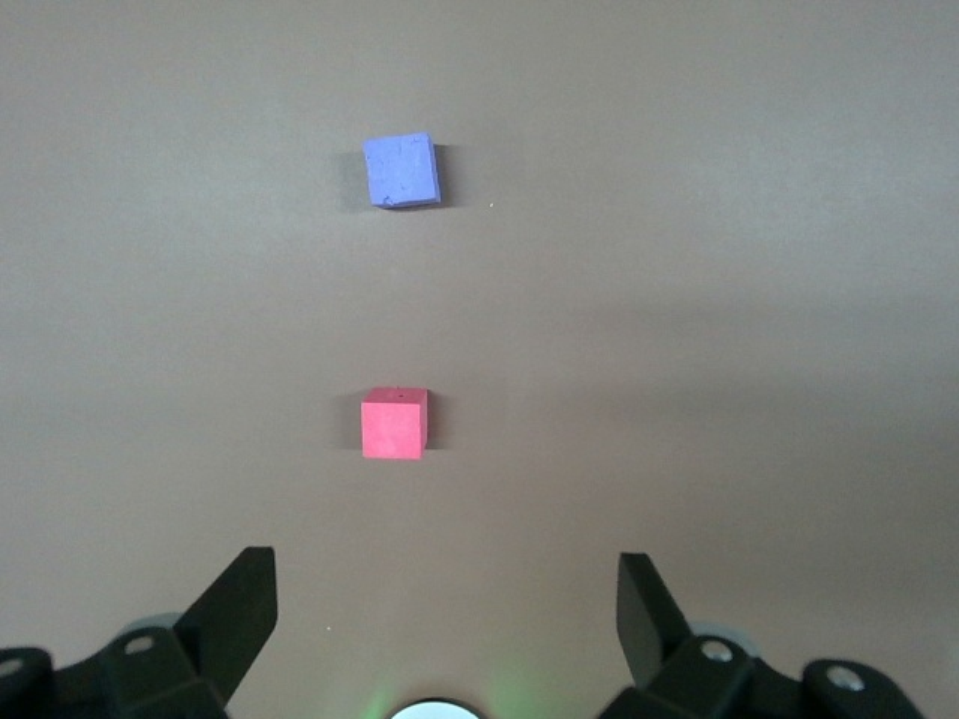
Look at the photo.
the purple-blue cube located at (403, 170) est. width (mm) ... 67
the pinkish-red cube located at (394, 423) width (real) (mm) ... 66
